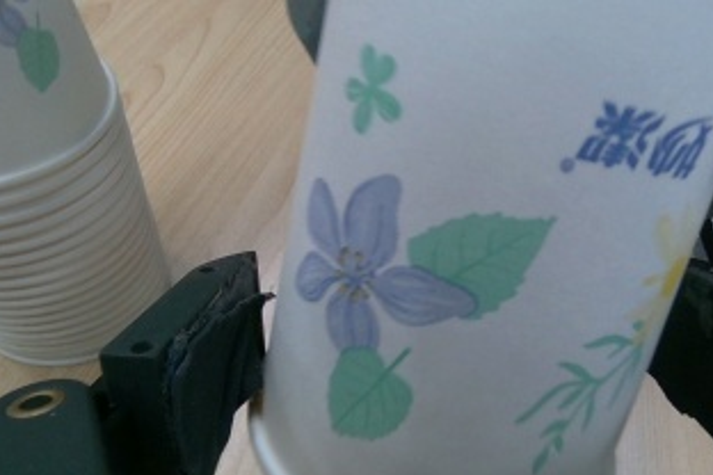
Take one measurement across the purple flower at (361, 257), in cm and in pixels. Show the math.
True size ≈ 2.1 cm
Endpoints: (315, 184), (405, 324)
Size in pixels = √((405 − 315)² + (324 − 184)²) = 166 px
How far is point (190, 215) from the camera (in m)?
0.244
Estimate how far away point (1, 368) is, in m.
0.185
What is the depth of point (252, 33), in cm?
34.9
